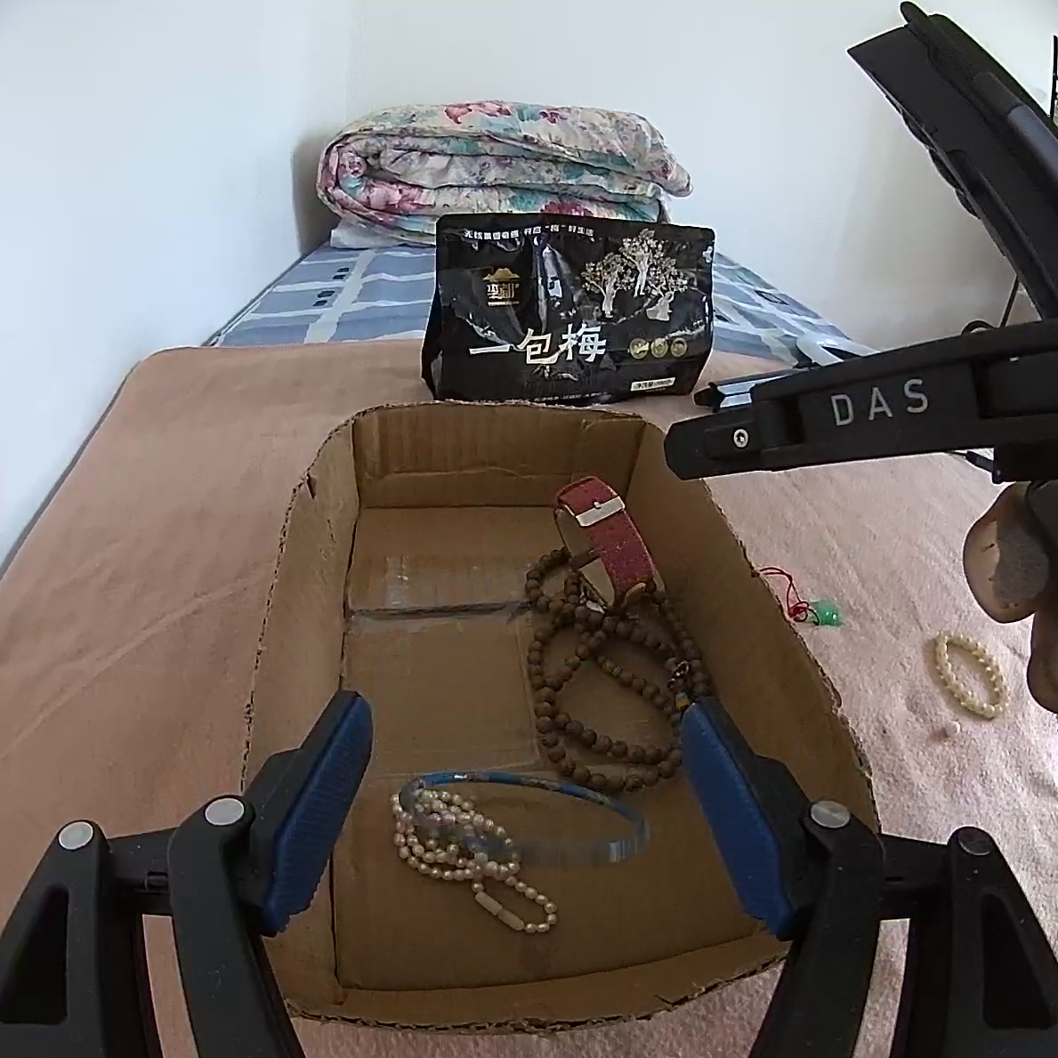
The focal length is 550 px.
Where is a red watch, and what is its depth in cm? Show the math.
Pixel: (591, 516)
Opposite edges: (574, 483), (628, 592)
Size in pixels = √((628 − 574)² + (592 − 483)²) = 122 px
Real size ≈ 5.0 cm
Distance = focal length × real size / size in pixels = 550 × 5.0 / 122 = 22.5 cm
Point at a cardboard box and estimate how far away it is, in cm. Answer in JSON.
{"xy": [418, 524], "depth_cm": 29.1}
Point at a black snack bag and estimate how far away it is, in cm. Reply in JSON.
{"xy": [552, 307], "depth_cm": 37.0}
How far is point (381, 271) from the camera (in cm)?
77.9
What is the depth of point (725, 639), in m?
0.217
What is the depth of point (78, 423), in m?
0.331
